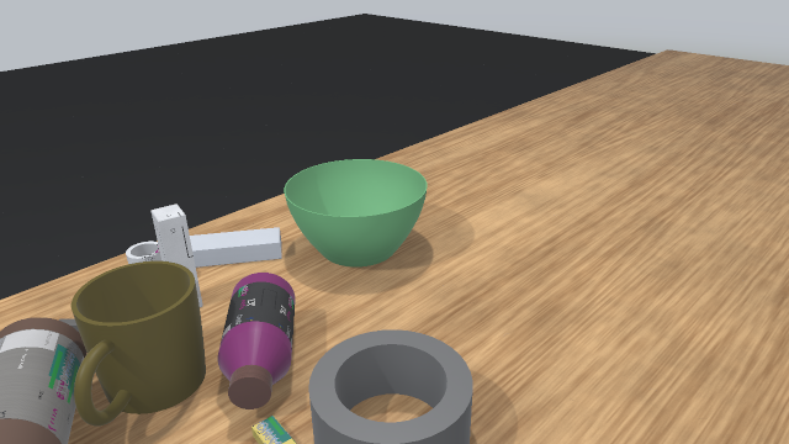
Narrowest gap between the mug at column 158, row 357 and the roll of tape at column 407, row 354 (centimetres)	10.0 cm
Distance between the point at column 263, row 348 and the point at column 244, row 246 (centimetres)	21.0 cm
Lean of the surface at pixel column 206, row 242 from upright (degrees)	89 deg
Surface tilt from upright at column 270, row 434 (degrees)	90 deg
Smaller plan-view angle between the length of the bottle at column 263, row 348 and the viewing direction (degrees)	6 deg
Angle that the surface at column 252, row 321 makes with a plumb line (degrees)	90 deg
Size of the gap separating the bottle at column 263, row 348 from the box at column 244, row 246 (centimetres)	11.2 cm
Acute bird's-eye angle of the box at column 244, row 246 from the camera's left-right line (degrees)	10 deg
